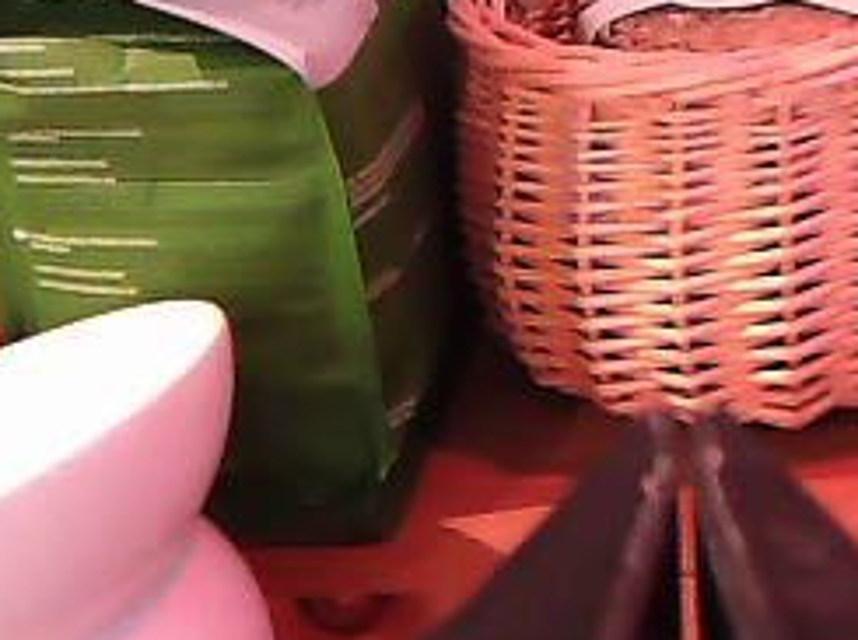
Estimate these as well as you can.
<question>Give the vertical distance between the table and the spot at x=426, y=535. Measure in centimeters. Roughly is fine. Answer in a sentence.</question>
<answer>The spot at x=426, y=535 is 0 cm above the table.</answer>
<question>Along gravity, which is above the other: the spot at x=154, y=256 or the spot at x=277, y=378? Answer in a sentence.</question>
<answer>The one that's higher is the spot at x=154, y=256.</answer>
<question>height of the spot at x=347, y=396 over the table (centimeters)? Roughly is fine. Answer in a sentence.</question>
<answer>The spot at x=347, y=396 is 5 cm above the table.</answer>
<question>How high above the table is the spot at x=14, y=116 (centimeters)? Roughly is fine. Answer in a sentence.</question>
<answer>Measured up from the table, the spot at x=14, y=116 is at 14 cm.</answer>
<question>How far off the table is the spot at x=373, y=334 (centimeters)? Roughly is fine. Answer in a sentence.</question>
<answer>The spot at x=373, y=334 is 7 cm above the table.</answer>
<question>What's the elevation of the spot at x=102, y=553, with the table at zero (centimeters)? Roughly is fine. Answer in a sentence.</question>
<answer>Relative to the table, the height of the spot at x=102, y=553 is 8 cm.</answer>
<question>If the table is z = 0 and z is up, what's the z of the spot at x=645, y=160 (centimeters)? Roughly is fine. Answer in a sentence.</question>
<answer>The spot at x=645, y=160 is 10 cm above the table.</answer>
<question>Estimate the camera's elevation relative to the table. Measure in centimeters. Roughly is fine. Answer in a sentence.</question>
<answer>The lens's height over the table is 25 cm.</answer>
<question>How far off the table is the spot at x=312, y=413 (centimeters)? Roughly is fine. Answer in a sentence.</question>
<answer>Relative to the table, the height of the spot at x=312, y=413 is 5 cm.</answer>
